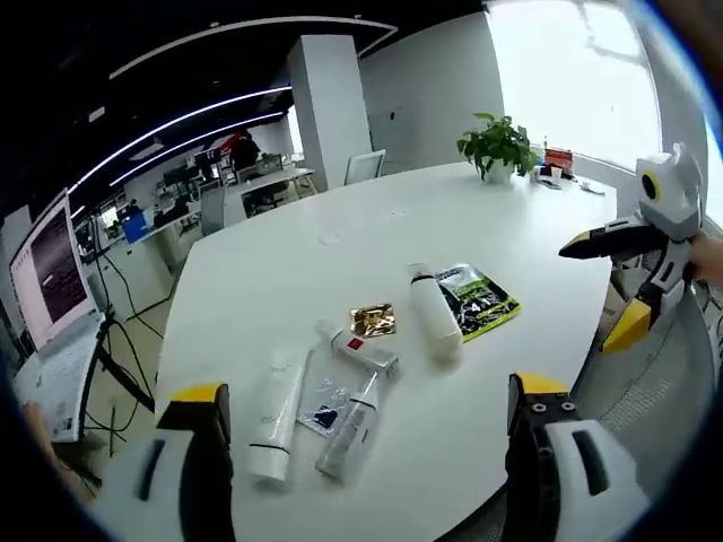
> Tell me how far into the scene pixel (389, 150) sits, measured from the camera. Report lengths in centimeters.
roughly 342.7 cm
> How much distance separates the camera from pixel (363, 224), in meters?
roughly 0.673 m
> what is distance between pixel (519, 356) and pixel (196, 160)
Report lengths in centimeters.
roughly 547.2 cm
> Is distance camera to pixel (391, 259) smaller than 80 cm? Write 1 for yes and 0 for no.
1
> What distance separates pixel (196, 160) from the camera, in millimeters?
roughly 3557 mm
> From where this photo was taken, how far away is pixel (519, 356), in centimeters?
roughly 24.0 cm
